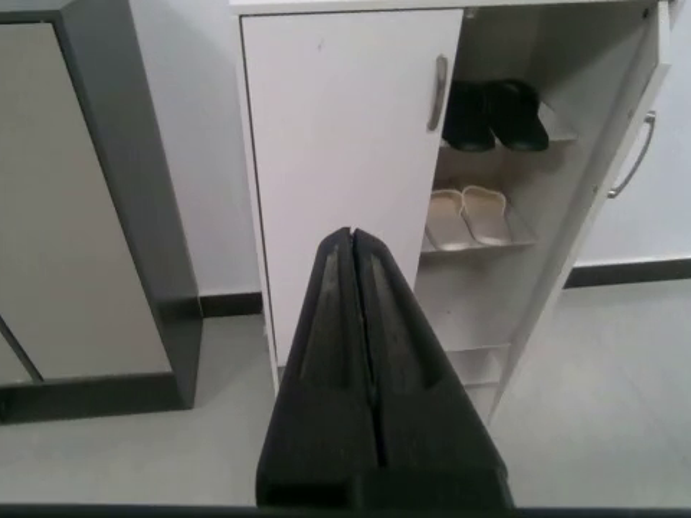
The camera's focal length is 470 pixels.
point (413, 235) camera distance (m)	0.713
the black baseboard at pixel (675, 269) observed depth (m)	1.259
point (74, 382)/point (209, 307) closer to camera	point (74, 382)
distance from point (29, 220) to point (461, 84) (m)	0.660
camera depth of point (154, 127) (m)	0.782
